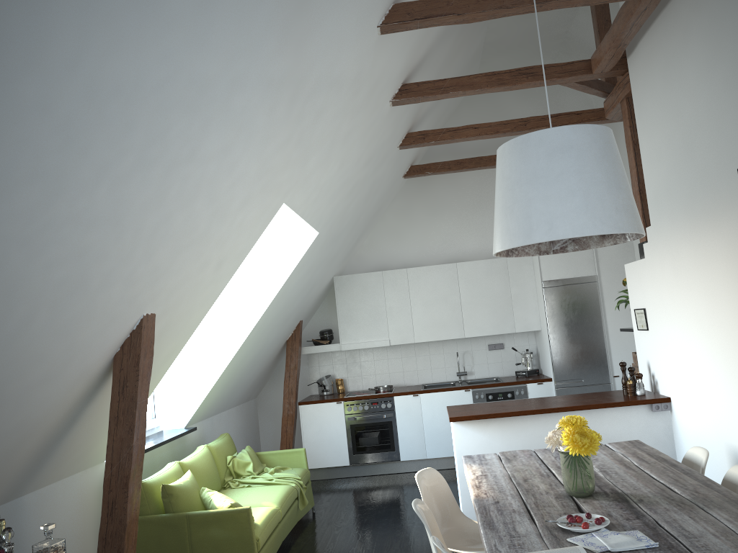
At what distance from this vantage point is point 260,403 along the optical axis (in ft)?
27.0

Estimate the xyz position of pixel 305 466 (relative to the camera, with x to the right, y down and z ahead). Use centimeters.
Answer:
(-60, 182, 609)

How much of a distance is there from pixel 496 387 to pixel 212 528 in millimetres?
4017

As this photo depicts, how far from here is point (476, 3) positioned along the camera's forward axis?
3.86m

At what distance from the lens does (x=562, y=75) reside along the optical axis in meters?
5.09

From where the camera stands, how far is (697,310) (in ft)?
13.8

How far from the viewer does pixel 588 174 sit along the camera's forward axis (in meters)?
2.76

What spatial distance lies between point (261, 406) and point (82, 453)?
14.4ft

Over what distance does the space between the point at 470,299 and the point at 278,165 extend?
4.27 meters

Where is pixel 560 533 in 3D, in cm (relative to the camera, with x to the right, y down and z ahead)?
(75, 101, 250)

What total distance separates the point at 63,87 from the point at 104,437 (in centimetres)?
279

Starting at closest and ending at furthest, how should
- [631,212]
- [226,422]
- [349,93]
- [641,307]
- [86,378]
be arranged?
[631,212] → [86,378] → [349,93] → [641,307] → [226,422]

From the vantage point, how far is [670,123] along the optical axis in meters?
4.29

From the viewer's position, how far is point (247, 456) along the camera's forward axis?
19.0 ft

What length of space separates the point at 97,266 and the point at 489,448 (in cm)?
340

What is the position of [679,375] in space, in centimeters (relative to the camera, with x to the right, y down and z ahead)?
(225, 72, 462)

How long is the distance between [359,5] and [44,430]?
277cm

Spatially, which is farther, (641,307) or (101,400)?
(641,307)

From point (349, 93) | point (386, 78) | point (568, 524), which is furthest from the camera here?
point (386, 78)

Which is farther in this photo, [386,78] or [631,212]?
[386,78]

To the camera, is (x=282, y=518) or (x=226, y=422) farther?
(x=226, y=422)

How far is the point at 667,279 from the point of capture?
15.3 feet

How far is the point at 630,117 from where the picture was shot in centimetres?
519
